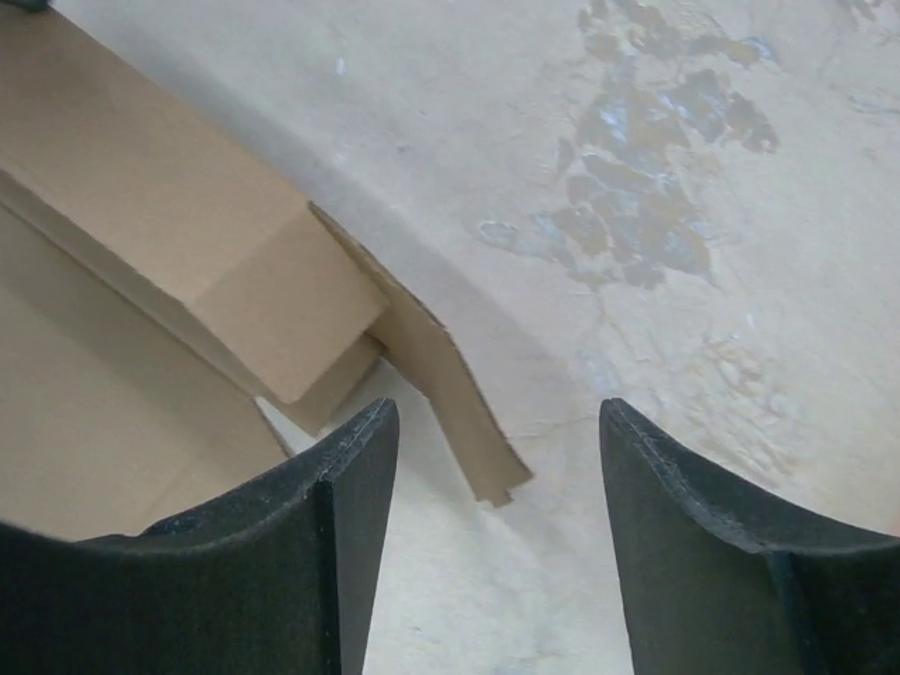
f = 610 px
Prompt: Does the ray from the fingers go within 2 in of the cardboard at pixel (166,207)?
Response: no

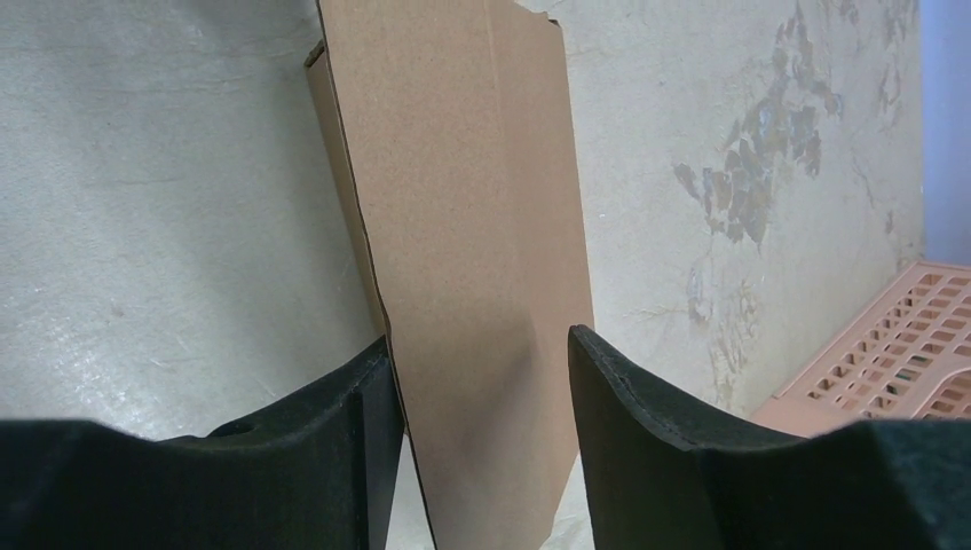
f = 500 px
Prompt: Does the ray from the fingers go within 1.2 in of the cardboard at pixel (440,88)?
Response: no

